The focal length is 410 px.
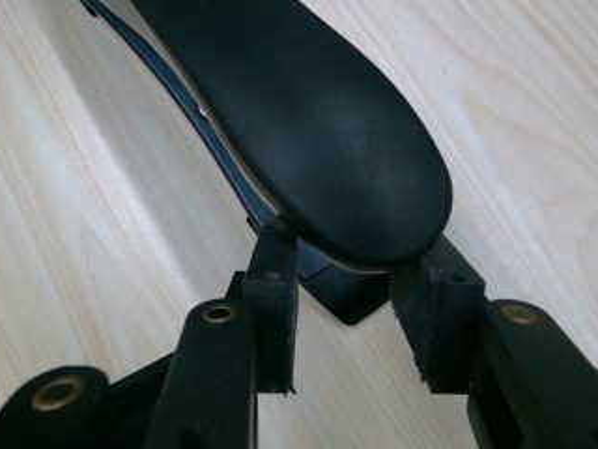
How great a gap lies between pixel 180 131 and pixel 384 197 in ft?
0.42

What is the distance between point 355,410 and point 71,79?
0.20 m

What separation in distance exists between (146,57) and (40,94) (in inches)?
2.12

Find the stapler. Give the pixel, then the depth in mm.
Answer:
[318,120], 92 mm

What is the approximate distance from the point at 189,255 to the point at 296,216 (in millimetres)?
100

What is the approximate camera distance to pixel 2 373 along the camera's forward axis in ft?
0.57

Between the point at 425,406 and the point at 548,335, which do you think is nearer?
the point at 548,335

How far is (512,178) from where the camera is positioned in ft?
0.57

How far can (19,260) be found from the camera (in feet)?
0.59

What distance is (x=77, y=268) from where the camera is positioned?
0.18 metres

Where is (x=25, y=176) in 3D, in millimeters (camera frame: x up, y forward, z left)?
(22, 188, 125)

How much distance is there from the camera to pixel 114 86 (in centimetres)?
19.3

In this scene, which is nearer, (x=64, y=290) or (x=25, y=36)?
(x=64, y=290)

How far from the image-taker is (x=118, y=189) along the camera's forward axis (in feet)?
0.60

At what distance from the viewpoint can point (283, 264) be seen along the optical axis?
8.2 cm

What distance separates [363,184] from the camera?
88 millimetres

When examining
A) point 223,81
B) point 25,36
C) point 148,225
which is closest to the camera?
point 223,81

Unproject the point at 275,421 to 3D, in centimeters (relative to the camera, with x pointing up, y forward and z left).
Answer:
(-7.9, 16.2, 0.9)
